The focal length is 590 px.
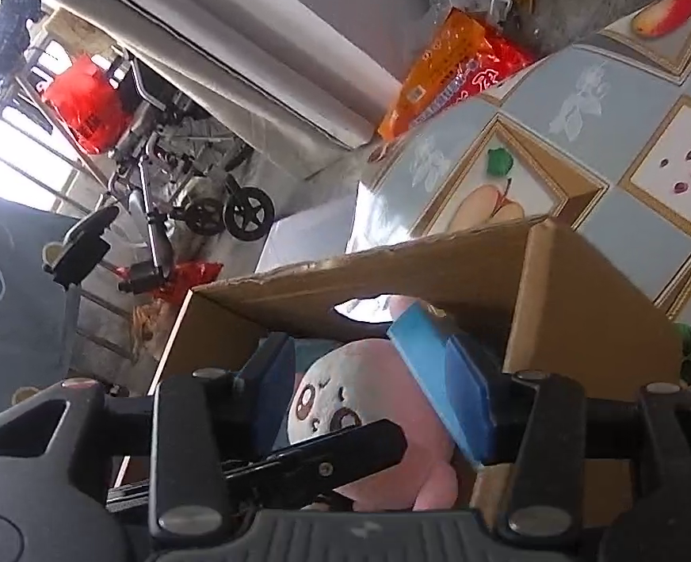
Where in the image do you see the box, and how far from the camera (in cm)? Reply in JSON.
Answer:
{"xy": [580, 296], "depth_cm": 17.3}

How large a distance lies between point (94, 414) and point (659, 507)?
0.081m

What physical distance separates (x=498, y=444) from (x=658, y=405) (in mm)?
29

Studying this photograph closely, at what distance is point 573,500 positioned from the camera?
0.064m

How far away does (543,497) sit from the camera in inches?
2.56

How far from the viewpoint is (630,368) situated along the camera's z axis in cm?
18.7

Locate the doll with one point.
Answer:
(334,399)

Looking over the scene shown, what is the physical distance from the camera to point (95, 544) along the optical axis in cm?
5.5

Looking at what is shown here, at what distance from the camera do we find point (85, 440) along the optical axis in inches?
3.09

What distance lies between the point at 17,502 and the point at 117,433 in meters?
0.034

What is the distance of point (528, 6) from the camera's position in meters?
1.416

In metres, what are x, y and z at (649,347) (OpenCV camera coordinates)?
(0.111, 0.026, 0.198)

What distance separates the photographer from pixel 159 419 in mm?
88

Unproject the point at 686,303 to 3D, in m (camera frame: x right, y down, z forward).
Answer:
(0.160, 0.013, 0.248)

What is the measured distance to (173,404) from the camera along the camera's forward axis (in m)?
0.094
